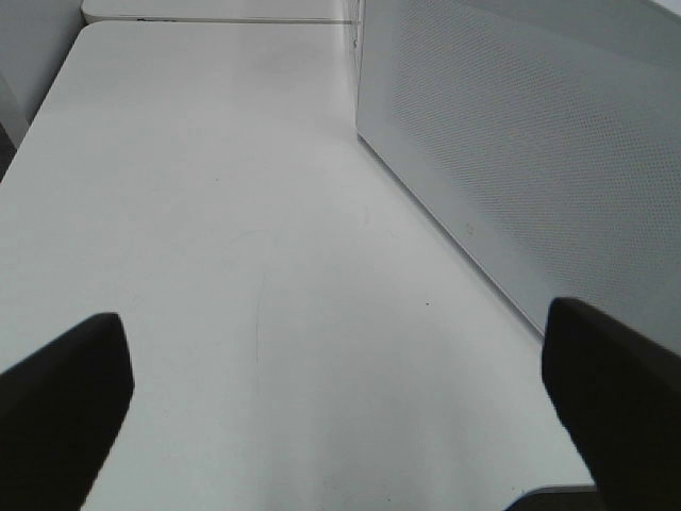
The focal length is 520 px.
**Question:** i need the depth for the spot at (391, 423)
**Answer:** 0.344 metres

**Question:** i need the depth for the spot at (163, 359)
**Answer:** 0.370 metres

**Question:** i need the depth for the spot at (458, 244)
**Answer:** 0.452 metres

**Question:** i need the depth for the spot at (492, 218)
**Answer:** 0.392 metres

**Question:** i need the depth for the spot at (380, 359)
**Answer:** 0.375 metres

